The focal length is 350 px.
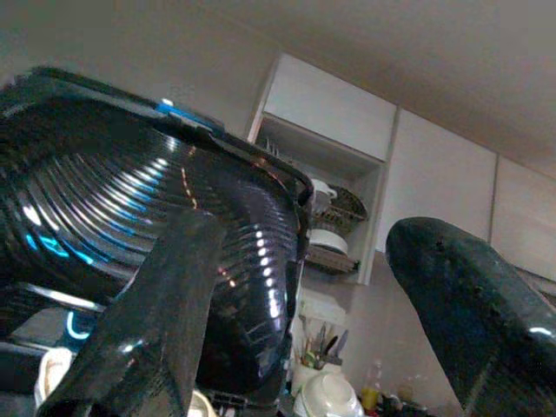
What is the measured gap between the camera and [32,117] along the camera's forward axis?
43.9 centimetres

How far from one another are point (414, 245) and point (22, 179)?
1.484 feet

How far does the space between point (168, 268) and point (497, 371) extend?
63 millimetres

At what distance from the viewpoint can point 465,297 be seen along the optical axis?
2.68 inches

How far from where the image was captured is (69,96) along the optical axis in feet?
1.547

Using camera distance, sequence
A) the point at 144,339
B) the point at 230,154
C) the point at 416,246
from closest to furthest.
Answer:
the point at 144,339 < the point at 416,246 < the point at 230,154

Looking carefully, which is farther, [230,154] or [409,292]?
[230,154]

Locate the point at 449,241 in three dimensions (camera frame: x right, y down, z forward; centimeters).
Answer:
(3.8, 0.8, 7.7)

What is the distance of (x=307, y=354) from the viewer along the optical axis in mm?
1101

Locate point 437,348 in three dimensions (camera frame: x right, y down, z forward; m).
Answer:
(0.035, 0.032, 0.078)

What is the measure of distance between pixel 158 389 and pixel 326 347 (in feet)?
4.061

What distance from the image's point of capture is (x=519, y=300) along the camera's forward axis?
2.41 inches

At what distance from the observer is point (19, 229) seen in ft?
1.242

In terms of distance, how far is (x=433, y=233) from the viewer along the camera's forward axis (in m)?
0.082

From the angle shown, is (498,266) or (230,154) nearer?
(498,266)

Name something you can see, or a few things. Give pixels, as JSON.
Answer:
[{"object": "raised lid", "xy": [130, 217]}]

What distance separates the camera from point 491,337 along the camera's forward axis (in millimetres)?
62
